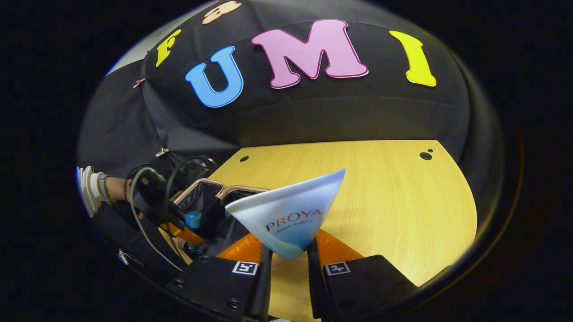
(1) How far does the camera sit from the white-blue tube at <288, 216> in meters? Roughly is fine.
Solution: 0.08 m.
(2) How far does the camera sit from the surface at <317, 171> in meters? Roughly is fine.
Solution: 0.48 m.
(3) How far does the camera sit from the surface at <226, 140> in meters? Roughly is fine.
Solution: 0.77 m.
